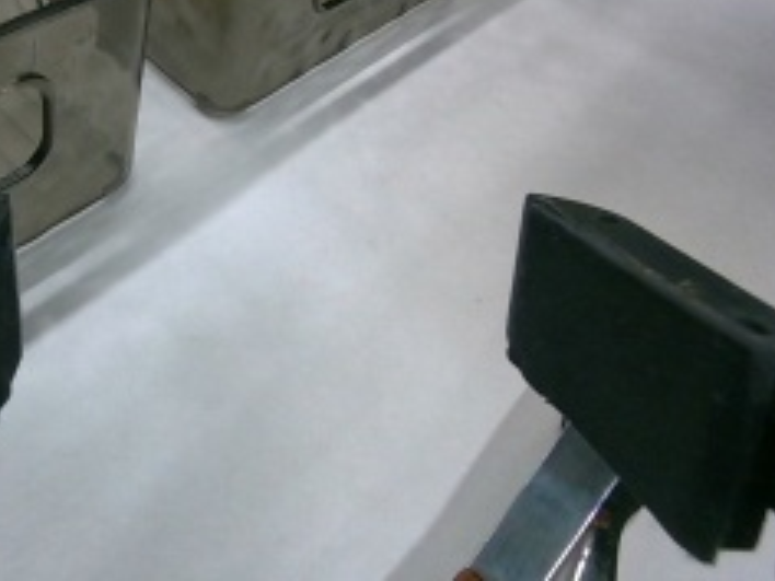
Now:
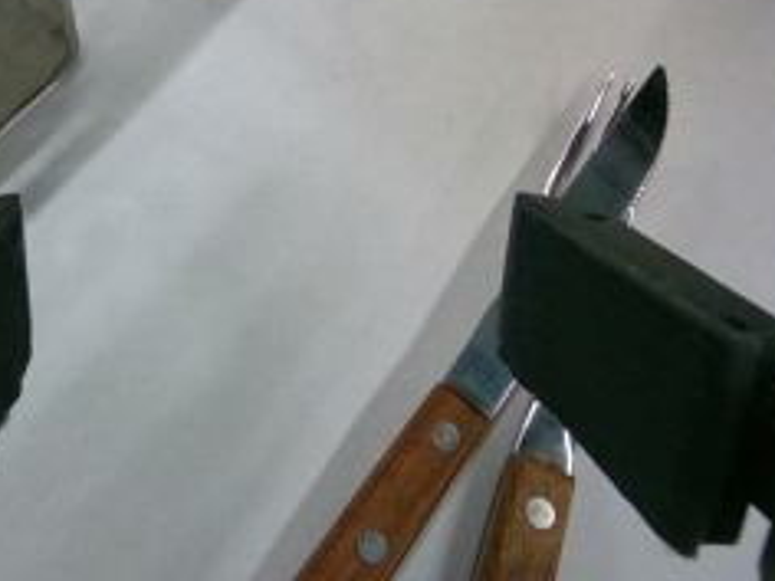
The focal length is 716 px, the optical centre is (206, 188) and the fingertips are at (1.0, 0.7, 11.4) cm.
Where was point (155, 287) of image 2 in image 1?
[168, 415]
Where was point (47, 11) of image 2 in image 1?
[108, 134]
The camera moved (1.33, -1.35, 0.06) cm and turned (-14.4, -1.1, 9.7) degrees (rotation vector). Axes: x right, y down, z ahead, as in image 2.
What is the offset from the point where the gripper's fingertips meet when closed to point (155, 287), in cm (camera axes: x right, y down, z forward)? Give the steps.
Match in image 1: (168, 415)
Lens distortion: small
Corrected for the turn = (168, 415) rotated by (14.4, 1.1, -9.7) degrees = (205, 230)
Shift in y = 230 - 287 = -57 px
Pixels from centre = 230 - 188 = 42 px
Depth = (focal length * move down - pixels from centre * move ahead) / shift = (716 * (-1.35) - 42 * 0.06) / (-57) = (-966.6 - 2.52) / (-57) = -969.12 / (-57) = 17.0 cm
Right of the camera = (x - centre x) * depth / focal length = (155 - 206) * 17.0 / 716 = -1.2 cm
Down from the camera = (y - centre y) * depth / focal length = (287 - 188) * 17.0 / 716 = 2.4 cm
Offset = (right, down, depth) - fingertips = (-1.2, 2.4, 17.0) - (1.0, 0.7, 11.4) = (-2.2, 1.7, 5.6) cm
Is that point where the fingertips would close? no
